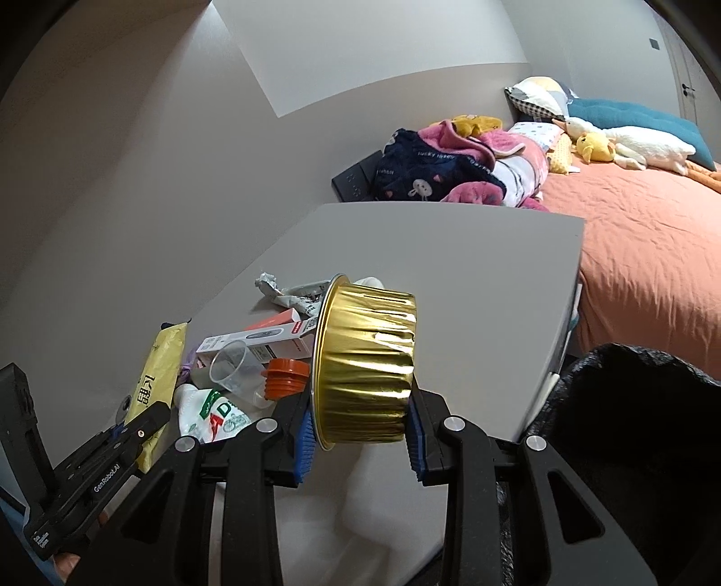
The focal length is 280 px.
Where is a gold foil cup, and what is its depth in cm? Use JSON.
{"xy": [361, 375], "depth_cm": 9.4}
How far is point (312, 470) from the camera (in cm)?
17.1
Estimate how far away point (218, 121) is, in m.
0.370
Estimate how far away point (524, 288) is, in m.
0.208
